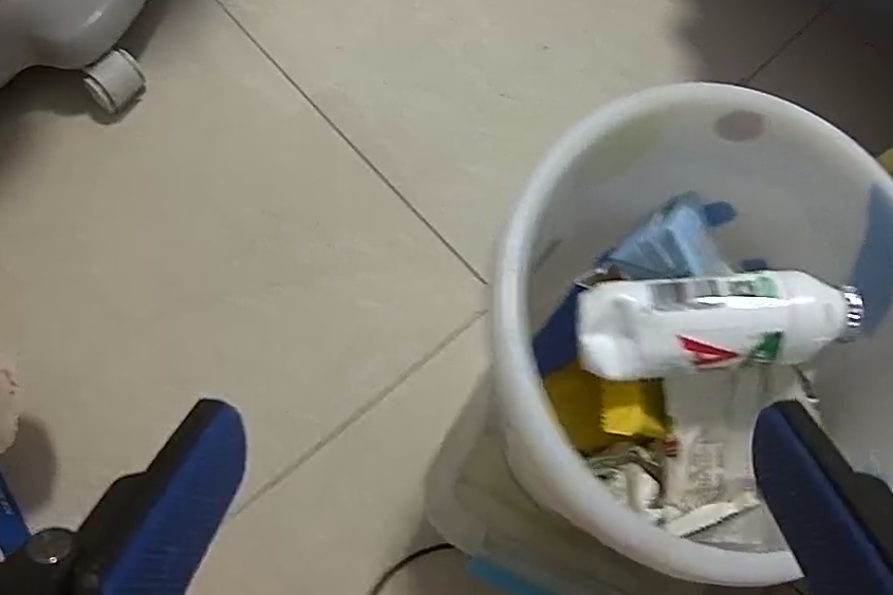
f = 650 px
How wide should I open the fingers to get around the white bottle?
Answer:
~3.5 centimeters
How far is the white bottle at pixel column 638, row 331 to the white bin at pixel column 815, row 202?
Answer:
~10.7 centimeters
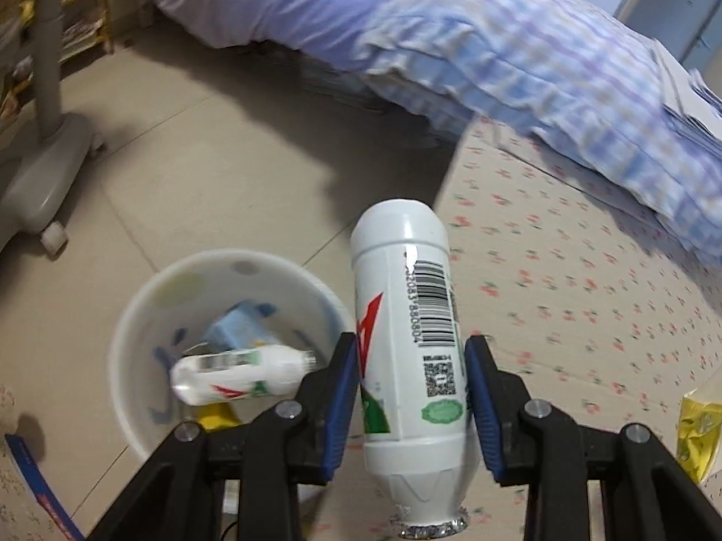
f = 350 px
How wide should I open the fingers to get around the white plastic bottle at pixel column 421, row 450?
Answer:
~3.1 centimeters
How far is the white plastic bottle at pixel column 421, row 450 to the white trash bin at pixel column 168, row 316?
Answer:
~24.1 centimeters
